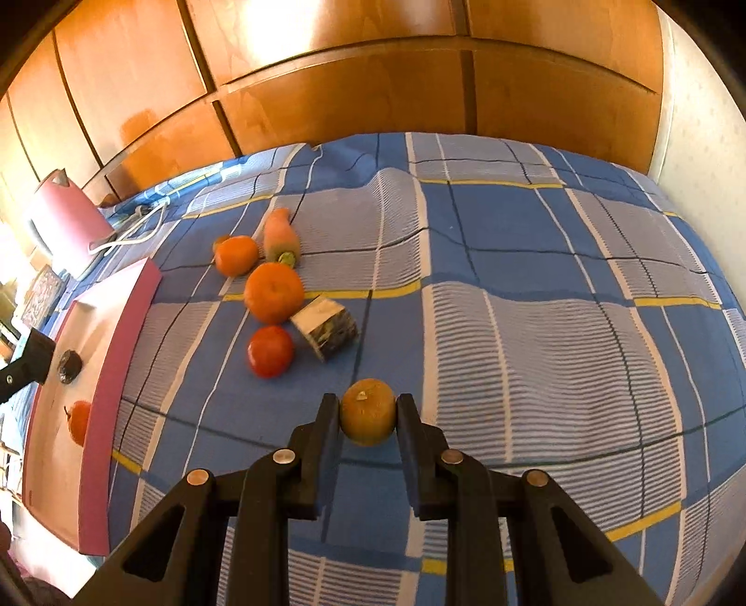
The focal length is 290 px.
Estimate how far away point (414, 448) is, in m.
0.08
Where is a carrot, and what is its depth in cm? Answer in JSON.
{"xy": [280, 236], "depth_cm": 21.1}
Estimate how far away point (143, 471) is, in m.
0.13
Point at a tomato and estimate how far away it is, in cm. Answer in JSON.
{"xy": [271, 351], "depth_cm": 15.1}
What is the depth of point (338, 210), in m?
0.26
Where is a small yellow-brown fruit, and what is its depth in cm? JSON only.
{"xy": [367, 411], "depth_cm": 11.0}
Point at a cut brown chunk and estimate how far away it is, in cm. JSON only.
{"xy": [327, 327], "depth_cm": 14.7}
